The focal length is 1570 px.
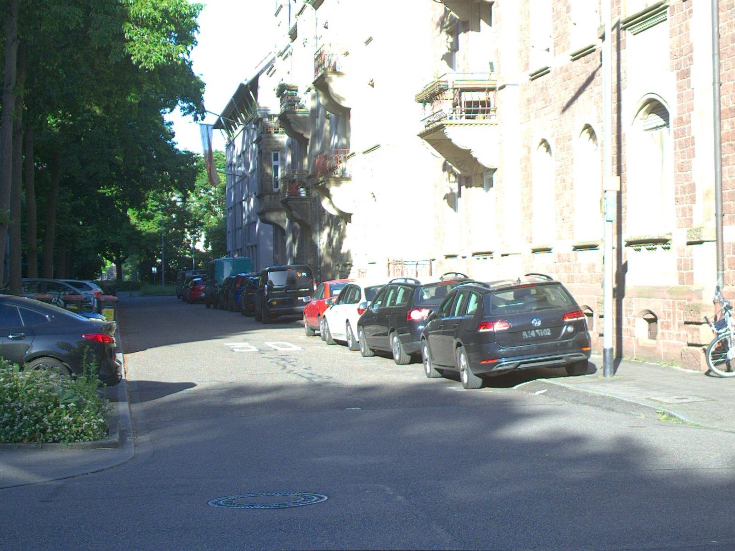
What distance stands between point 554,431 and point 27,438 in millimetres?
4983

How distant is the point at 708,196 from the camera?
21931 millimetres

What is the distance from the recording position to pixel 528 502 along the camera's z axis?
9.80 meters

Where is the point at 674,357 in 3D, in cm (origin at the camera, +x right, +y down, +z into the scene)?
(451, 120, 2309)

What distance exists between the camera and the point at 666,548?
26.6 feet

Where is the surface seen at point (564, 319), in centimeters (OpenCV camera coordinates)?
(262, 58, 2097)

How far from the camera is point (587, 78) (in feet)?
93.2

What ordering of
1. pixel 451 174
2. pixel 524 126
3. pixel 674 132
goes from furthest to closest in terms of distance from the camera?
pixel 451 174 > pixel 524 126 > pixel 674 132

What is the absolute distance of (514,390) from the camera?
824 inches

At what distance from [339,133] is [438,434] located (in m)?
47.5

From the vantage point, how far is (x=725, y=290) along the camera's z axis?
2151cm

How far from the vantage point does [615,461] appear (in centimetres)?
1208

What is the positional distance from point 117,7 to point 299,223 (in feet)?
132

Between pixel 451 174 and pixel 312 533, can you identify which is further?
pixel 451 174

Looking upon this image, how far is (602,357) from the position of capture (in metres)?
24.8

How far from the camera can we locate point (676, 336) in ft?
75.6

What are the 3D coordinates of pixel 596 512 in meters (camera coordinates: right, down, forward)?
(1.33, 1.37, 9.18)

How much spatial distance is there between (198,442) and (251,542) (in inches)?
272

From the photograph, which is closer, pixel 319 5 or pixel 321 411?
pixel 321 411

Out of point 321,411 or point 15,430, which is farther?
point 321,411

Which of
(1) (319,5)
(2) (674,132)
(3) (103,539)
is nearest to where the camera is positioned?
(3) (103,539)

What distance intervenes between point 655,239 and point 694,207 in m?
1.80

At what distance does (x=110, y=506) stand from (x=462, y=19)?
30102 millimetres
